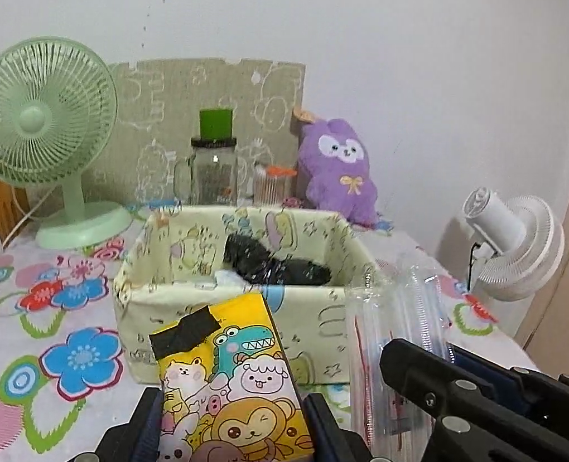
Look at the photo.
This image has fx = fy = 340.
**Tell me if the surface at (101,368) is farther away than the yellow cartoon-animal tissue pack located at (227,398). Reply YES or NO.**
YES

**distance camera the surface at (210,202)
A rough figure will do. Use a full sentence.**
The surface at (210,202) sits 531 millimeters from the camera.

**What depth would a depth sensor at the camera report for the surface at (23,427)? A rough figure will do. Use a full sentence.**
The depth at the surface at (23,427) is 176 millimeters.

**What distance is the surface at (176,457) from the camera at? A rough figure will do. Use a full sentence.**
The surface at (176,457) has a depth from the camera of 82 millimeters.

**What's the camera depth reading for the surface at (172,168)? A rough figure will do. Use a full sentence.**
The surface at (172,168) lies at roughly 642 millimeters from the camera.

